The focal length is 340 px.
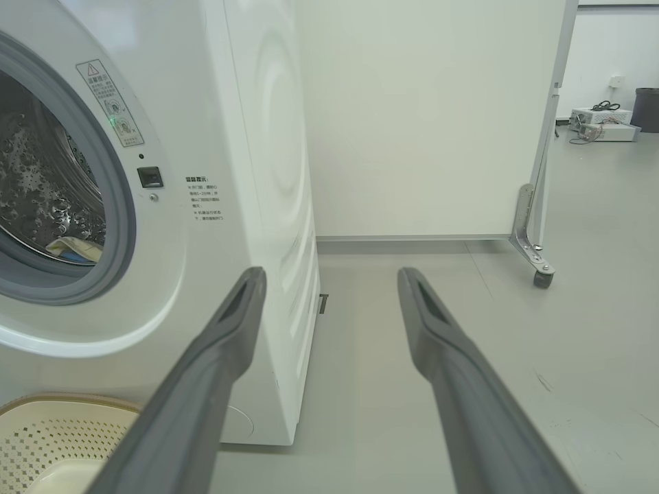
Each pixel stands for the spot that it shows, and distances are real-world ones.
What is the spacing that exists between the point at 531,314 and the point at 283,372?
2.098 feet

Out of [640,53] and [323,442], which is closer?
[323,442]

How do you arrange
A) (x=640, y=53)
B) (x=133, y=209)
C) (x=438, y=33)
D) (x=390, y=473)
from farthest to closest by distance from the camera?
(x=640, y=53)
(x=438, y=33)
(x=390, y=473)
(x=133, y=209)

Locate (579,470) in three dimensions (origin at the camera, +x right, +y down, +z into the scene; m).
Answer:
(0.367, 0.327, 0.468)

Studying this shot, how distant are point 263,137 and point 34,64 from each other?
21.5 centimetres

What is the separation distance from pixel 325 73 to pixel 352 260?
0.546 m

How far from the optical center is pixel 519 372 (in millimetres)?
649

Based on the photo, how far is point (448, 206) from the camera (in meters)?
0.986

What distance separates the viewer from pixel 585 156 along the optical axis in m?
2.242

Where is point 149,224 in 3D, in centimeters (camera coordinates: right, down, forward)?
(-19.4, -2.5, 35.3)

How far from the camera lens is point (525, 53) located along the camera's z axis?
817 millimetres

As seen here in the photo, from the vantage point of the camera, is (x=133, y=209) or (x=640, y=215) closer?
(x=133, y=209)

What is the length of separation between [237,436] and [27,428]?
297 millimetres

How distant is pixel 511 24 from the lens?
2.606 feet

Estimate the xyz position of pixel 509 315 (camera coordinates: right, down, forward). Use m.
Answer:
(0.428, 0.163, 0.807)

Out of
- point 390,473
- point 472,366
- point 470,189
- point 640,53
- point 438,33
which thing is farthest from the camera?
point 640,53

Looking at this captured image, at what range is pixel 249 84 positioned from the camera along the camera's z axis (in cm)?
35.6

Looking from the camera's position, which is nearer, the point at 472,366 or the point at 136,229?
the point at 472,366

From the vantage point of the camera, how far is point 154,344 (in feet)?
1.334

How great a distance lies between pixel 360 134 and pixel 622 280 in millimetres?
803

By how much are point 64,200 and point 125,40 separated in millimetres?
371

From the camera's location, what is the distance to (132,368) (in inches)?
16.97

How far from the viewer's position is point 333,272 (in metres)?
1.058
